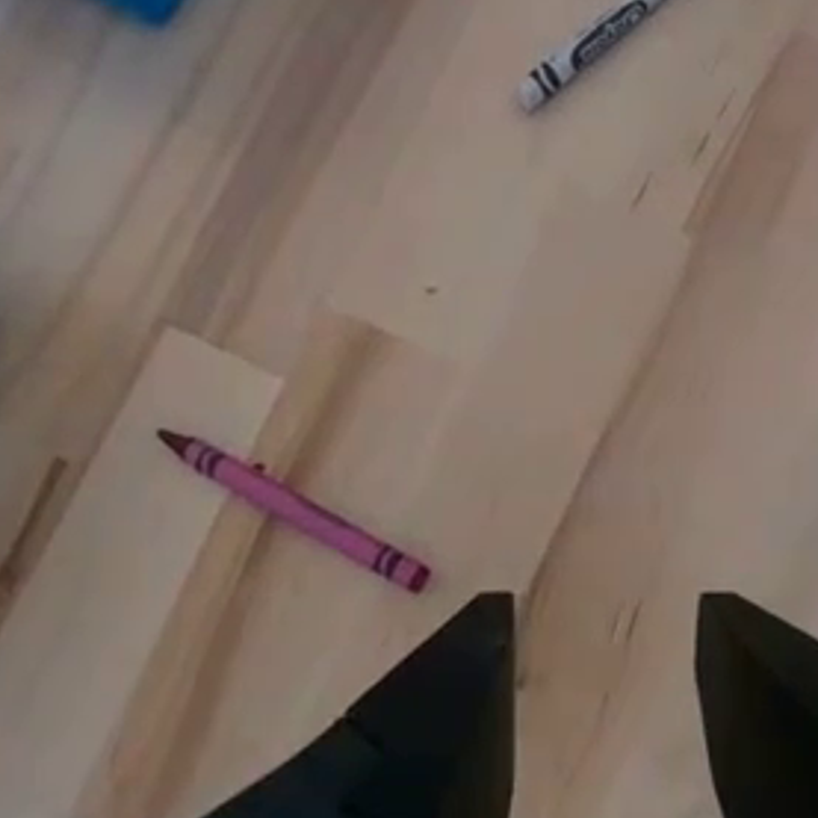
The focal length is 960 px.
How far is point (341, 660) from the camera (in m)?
0.28
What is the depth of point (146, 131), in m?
0.30
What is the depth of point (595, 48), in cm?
29.1
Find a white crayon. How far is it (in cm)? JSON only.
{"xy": [615, 25], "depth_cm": 29.1}
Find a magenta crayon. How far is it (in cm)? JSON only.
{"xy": [311, 521], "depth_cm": 27.9}
